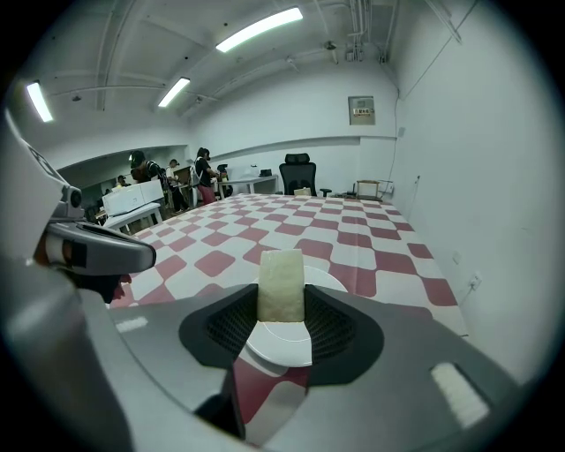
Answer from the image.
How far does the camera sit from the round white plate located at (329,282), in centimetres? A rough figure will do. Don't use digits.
nineteen centimetres
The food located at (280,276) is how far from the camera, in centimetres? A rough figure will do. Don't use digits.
ten centimetres
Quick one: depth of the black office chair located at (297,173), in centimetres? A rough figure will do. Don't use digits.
one hundred eighty centimetres
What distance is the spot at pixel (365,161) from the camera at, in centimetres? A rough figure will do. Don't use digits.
two hundred ten centimetres
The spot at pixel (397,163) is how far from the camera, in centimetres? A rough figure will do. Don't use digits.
one hundred seventy-six centimetres
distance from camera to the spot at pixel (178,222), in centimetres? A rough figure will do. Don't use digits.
fifty-two centimetres
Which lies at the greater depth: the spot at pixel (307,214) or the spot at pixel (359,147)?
the spot at pixel (359,147)
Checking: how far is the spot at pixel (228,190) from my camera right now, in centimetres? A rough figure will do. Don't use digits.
three hundred forty-seven centimetres
